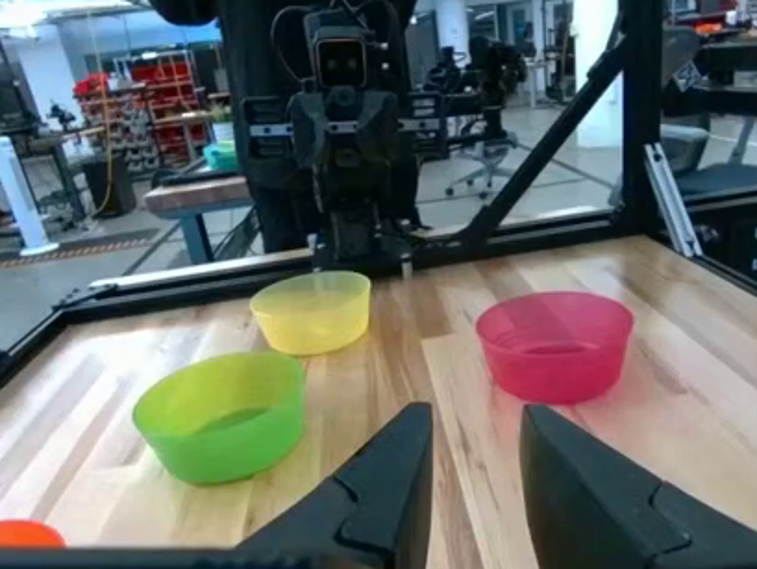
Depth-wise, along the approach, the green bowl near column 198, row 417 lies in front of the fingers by 31 cm.
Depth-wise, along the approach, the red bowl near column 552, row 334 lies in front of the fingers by 39 cm.
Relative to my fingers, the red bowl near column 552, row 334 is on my right.
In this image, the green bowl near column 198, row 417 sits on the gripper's left.
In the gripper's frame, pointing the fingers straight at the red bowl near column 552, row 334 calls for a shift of 9 cm right and 13 cm down.
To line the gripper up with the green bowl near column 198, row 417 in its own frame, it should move 19 cm left and 17 cm down.
